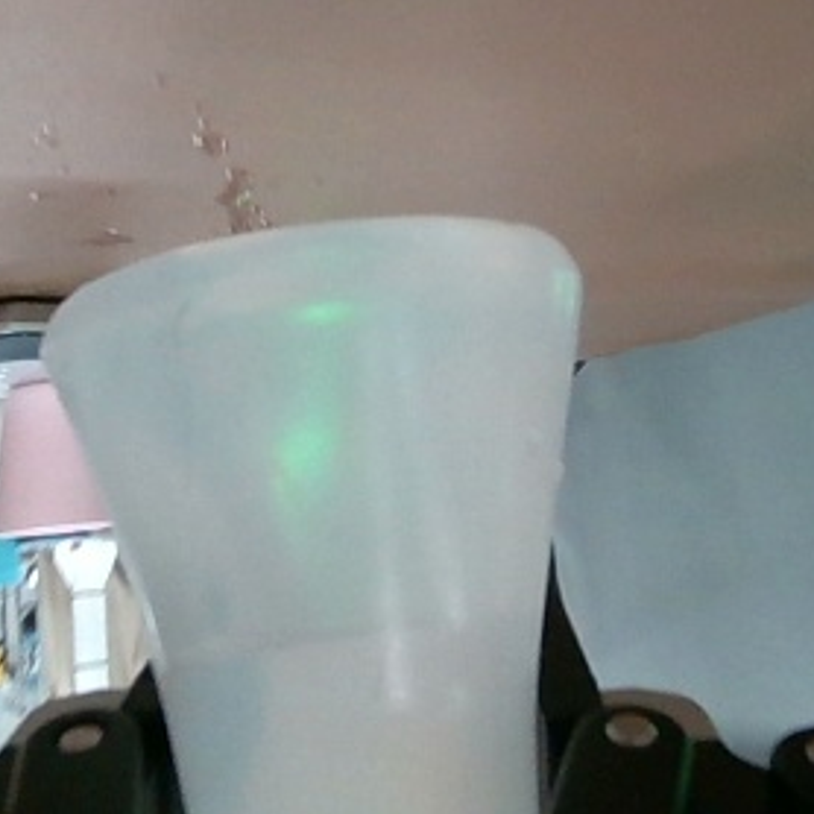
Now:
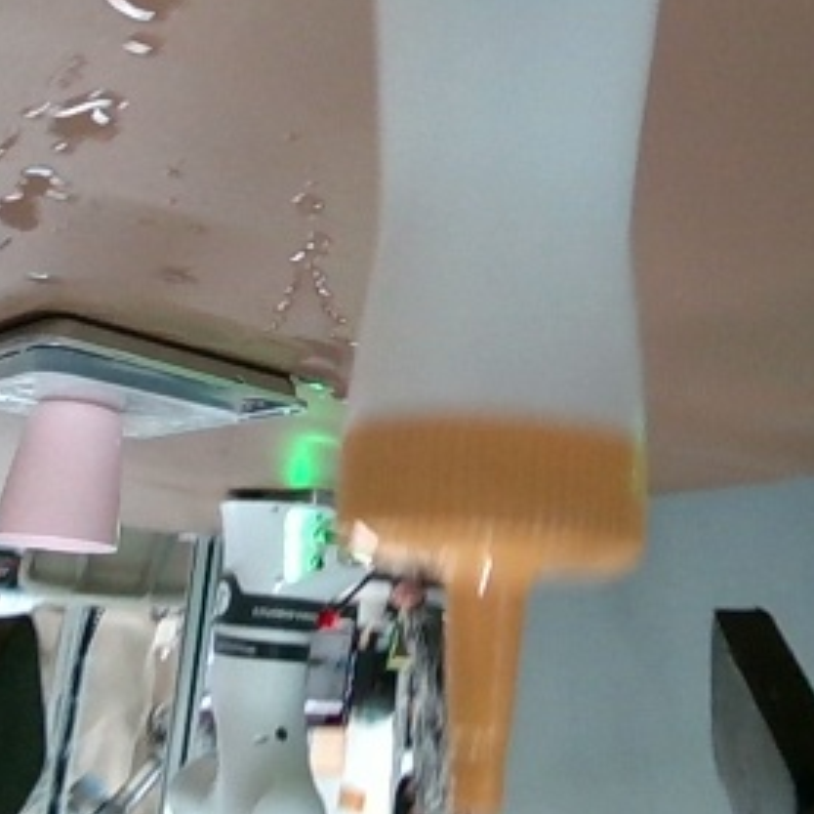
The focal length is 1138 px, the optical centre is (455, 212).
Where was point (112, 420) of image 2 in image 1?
hidden
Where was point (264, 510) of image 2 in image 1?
hidden
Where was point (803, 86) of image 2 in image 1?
out of view
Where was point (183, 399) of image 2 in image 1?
hidden
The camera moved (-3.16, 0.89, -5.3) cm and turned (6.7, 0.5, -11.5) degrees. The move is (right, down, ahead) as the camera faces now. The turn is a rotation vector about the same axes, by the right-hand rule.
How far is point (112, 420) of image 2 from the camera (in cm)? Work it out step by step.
In image 1: hidden, so can't triangulate
Depth ~ 71.0 cm
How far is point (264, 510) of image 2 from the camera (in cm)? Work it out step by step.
In image 1: hidden, so can't triangulate
Depth ~ 133.7 cm
